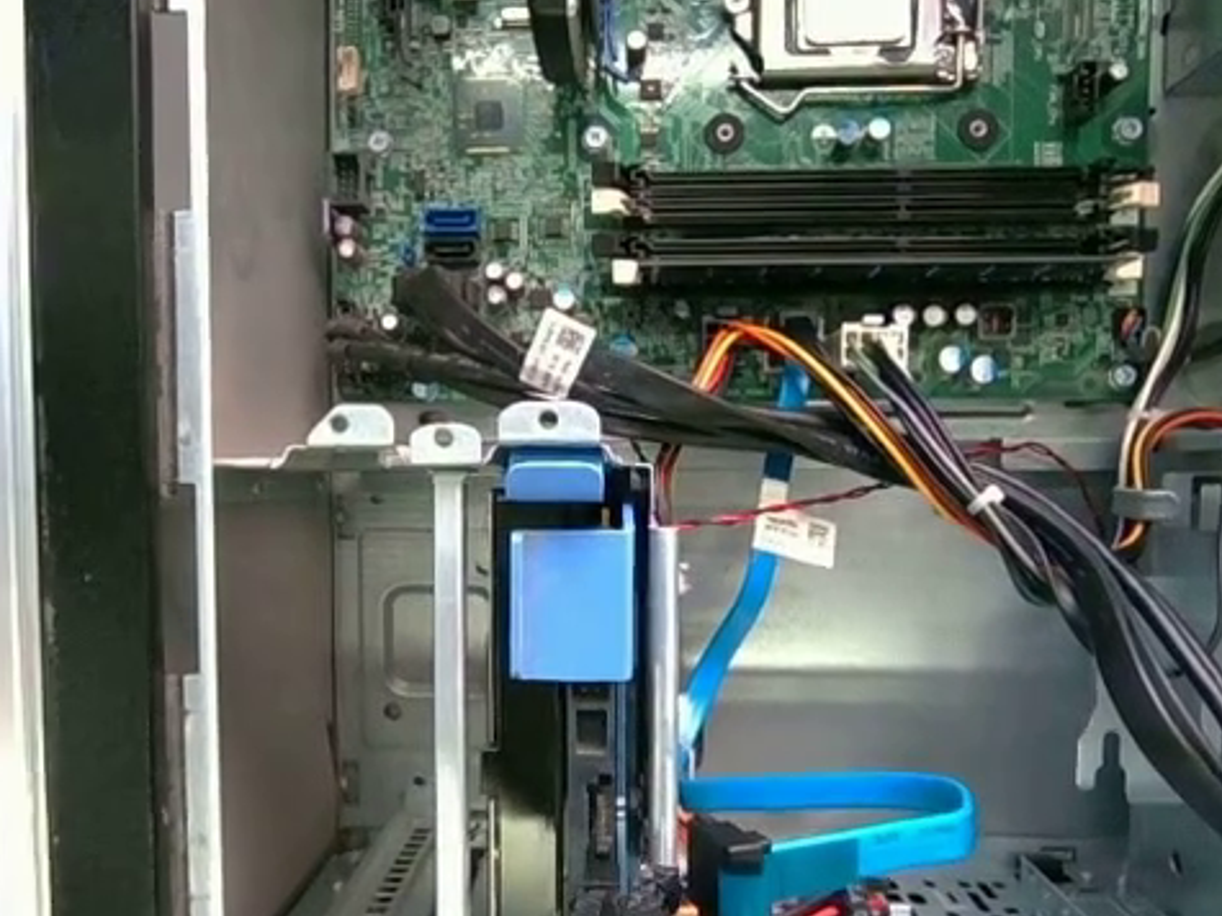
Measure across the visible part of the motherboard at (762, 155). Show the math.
Actual size ≈ 24.0 cm
Opposite edges: (333, 155), (1148, 155)
Size in the image = 1148 - 333 = 815 px
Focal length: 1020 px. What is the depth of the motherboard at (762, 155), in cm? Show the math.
Depth = focal length * actual size / size in the image = 1020 * 24.0 / 815 = 30.0 cm
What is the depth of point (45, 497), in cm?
16.2
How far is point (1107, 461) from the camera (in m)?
0.308
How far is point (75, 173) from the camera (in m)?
0.159
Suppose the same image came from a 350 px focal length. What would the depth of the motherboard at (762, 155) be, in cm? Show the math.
Depth = focal length * actual size / size in the image = 350 * 24.0 / 815 = 10.3 cm
